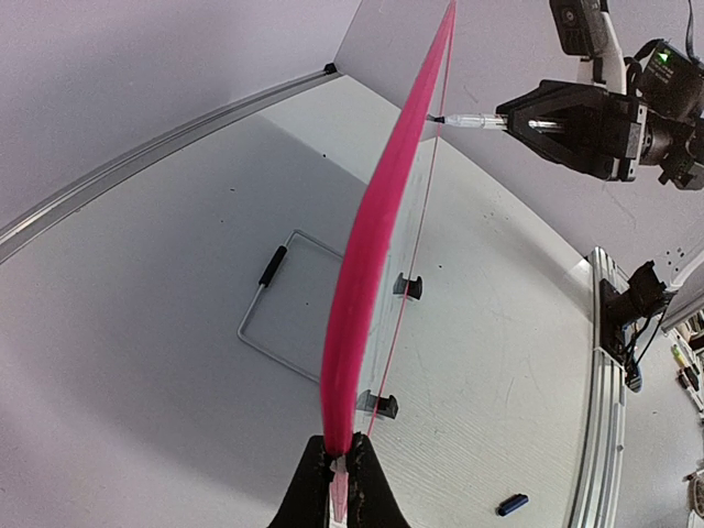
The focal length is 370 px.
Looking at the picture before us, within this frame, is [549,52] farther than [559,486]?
Yes

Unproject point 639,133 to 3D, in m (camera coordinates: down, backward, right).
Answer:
(-0.090, -0.204, 0.217)

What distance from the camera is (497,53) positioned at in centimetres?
62.3

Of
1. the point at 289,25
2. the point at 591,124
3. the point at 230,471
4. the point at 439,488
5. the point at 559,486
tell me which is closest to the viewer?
the point at 591,124

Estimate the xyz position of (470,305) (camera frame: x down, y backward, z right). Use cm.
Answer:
(6.6, -49.2, 17.5)

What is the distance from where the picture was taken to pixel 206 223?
41.0 cm

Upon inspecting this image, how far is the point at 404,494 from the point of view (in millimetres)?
310

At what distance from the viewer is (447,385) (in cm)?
40.3

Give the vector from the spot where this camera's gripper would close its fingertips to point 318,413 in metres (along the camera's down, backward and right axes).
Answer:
(0.095, -0.240, -0.023)

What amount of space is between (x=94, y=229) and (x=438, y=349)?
1.371 feet

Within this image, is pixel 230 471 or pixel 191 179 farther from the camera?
pixel 191 179

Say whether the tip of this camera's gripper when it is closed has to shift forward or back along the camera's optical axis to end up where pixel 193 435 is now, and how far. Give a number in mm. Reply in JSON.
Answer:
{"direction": "forward", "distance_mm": 184}

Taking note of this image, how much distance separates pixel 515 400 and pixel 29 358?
1.783 feet

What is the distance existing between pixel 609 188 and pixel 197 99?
809 mm

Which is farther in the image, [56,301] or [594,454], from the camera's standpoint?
[594,454]

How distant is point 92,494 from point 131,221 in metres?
0.283

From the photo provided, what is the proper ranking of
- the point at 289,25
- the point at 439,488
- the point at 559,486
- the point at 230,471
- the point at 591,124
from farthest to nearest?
the point at 289,25
the point at 559,486
the point at 439,488
the point at 230,471
the point at 591,124

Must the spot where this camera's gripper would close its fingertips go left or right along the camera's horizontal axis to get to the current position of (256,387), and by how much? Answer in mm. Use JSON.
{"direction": "left", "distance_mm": 80}

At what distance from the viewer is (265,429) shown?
306mm

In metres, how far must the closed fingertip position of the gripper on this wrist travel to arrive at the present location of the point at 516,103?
0.237

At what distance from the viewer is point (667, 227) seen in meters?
0.612

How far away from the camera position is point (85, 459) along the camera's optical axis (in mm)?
225

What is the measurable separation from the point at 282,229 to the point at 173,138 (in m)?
0.220

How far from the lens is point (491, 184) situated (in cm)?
72.8

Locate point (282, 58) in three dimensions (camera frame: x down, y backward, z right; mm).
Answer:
(-367, -621, -112)

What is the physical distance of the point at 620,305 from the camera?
0.591 meters

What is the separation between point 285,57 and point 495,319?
57.9cm
